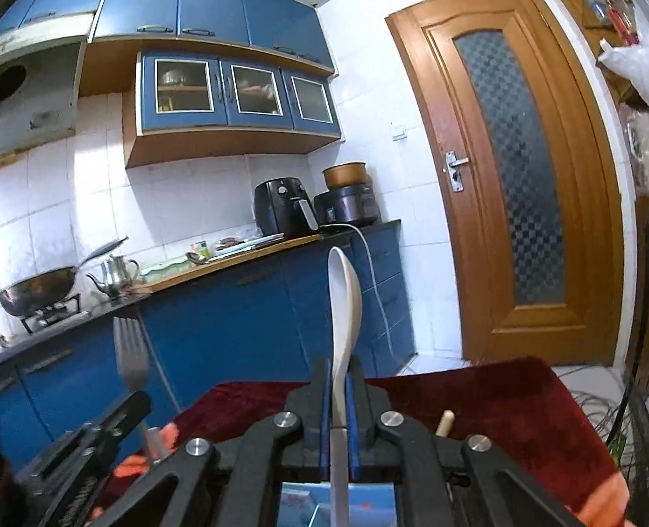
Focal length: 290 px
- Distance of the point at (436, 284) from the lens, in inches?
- Approximately 54 inches.
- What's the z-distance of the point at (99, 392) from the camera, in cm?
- 47 centimetres, roughly.
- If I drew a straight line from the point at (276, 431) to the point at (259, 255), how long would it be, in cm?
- 76 centimetres
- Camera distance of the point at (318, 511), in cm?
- Its depth is about 12 centimetres.
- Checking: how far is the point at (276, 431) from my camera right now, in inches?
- 3 inches.
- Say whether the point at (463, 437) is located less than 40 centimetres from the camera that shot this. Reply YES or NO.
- YES.
